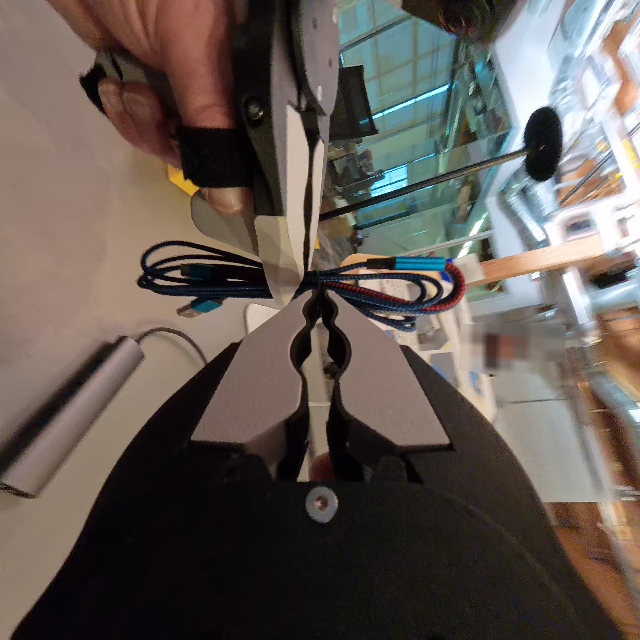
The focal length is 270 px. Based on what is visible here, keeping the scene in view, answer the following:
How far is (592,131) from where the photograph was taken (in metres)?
2.513

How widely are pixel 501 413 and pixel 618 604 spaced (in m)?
2.994

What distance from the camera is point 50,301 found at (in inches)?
7.52

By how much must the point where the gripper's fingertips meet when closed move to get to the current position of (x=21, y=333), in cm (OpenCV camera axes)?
(-19.3, 2.4, 2.0)

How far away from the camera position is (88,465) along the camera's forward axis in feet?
0.631

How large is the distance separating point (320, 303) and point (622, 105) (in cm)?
396.2

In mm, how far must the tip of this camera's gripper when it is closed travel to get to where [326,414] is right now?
597

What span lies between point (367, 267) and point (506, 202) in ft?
13.908

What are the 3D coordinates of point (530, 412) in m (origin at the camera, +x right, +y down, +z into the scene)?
(3.098, 1.364, 3.946)

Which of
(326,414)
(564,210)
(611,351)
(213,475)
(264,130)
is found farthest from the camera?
(611,351)

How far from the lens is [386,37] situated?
4567 mm

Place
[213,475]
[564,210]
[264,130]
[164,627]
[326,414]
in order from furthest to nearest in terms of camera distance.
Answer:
[564,210] → [326,414] → [264,130] → [213,475] → [164,627]

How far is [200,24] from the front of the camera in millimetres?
93

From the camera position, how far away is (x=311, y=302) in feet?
0.397

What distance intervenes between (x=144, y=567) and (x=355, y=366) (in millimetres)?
63

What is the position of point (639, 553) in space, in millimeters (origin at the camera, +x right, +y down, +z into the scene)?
(3882, 2834, 3259)

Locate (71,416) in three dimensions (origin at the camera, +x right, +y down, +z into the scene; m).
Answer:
(-0.162, 0.063, 0.175)

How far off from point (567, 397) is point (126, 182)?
17.077 ft

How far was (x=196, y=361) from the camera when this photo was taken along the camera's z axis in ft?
1.020

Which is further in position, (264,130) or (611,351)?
(611,351)

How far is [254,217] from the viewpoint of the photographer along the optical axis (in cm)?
12.9

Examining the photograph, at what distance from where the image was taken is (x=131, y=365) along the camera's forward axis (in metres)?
0.221

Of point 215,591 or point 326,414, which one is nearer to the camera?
point 215,591

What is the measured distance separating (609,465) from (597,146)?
3568mm

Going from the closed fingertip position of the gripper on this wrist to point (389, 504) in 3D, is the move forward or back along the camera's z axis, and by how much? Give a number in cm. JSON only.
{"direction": "back", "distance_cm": 10.3}

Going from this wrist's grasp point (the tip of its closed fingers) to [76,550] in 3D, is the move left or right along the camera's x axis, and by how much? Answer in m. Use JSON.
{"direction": "left", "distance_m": 0.043}

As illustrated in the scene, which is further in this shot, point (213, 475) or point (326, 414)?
point (326, 414)
